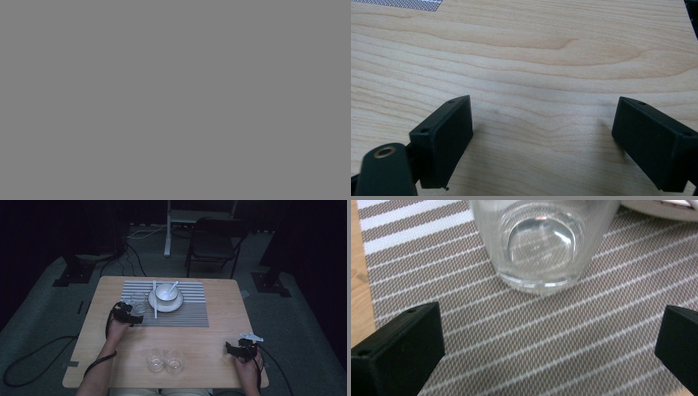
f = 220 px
Q1. How distant is the placemat located at column 557, row 346 from the spot at column 569, row 234, in centimetres?
A1. 7.8

Q2. i need the depth for the placemat located at column 557, row 346
(Unit: centimetres)
A2. 12.3

Q3. Along the camera's viewing axis, how much farther is the spot at column 569, row 234 than the spot at column 594, row 394, in centimetres?
A3. 4.0

Q4. Guess how far the spot at column 355, row 327 is from the lens. (Unit: centimetres)
A4. 13.5

Q5. How far is the spot at column 564, row 385 from where the picture was taken, in centimetres?
A5. 11.5

Q6. quick q: the spot at column 548, row 317 farther from cam than the spot at column 690, row 230?
A6. no

Q7. i need the depth for the spot at column 641, row 300
(Unit: centimetres)
A7. 13.3

Q8. Work out how far the spot at column 641, row 300 is from the spot at column 564, row 385. (Unit: centimetres)
A8. 7.0

